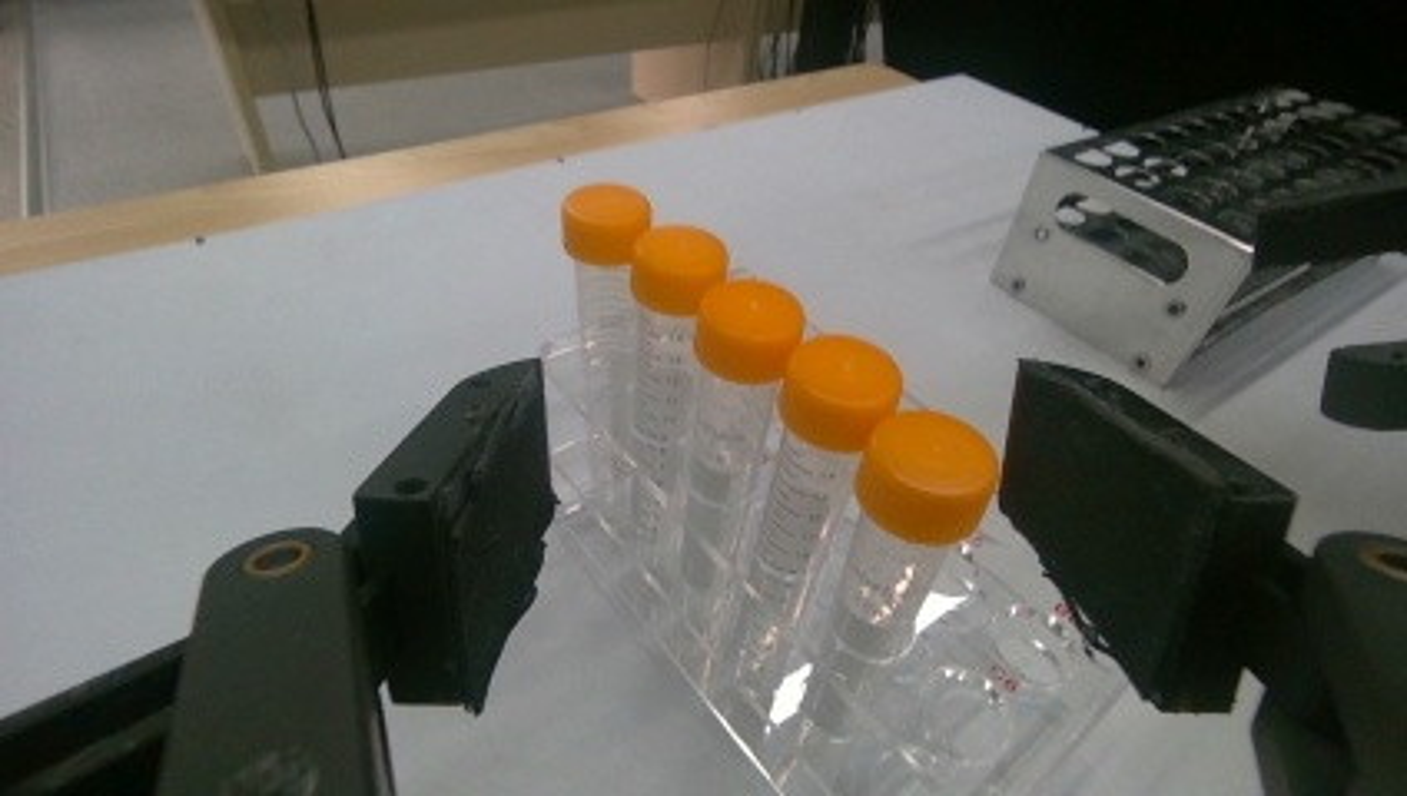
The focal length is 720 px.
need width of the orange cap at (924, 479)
1.9cm
